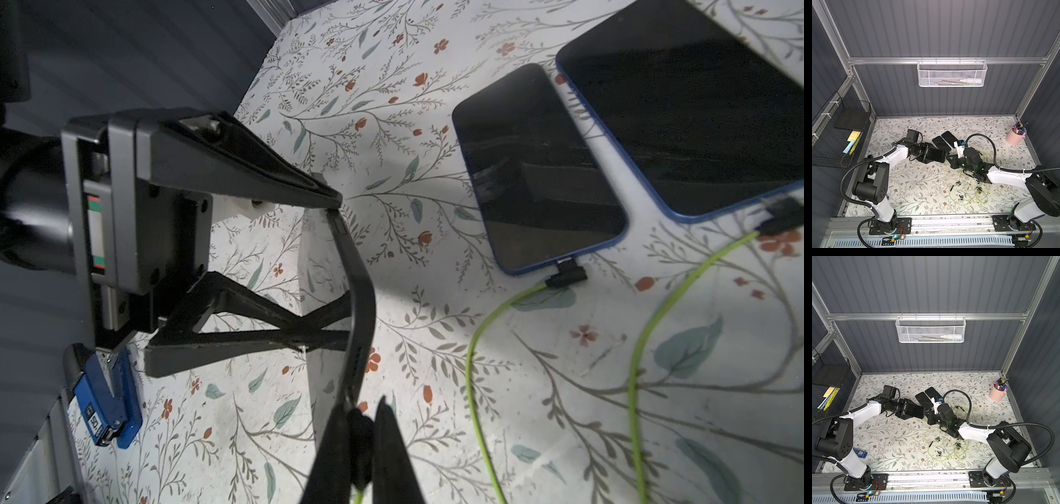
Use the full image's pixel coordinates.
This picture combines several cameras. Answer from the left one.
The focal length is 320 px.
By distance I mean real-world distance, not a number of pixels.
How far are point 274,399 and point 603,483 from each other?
219 millimetres

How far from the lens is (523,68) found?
10.13 inches

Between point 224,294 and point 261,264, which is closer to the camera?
point 224,294

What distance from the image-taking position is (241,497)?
9.37 inches

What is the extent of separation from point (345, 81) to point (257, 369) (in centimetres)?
32.4

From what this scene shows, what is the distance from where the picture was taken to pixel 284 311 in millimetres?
173

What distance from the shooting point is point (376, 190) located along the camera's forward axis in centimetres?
29.6

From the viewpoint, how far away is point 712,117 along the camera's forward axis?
18.8 centimetres

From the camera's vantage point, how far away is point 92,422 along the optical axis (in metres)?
0.309

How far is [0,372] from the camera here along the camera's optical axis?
15.85 inches

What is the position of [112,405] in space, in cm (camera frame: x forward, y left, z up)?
(32.5, 31.7, -15.7)

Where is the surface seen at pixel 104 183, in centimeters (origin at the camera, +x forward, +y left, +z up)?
(10.2, 10.5, 2.2)

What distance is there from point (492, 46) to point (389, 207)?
0.542 ft

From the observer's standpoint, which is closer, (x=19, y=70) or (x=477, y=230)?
(x=19, y=70)

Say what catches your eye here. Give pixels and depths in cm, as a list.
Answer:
- black plug [360,450]: 7.7 cm

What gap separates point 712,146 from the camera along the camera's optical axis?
182 mm

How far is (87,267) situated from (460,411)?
0.628 feet

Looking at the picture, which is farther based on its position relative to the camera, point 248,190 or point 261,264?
point 261,264
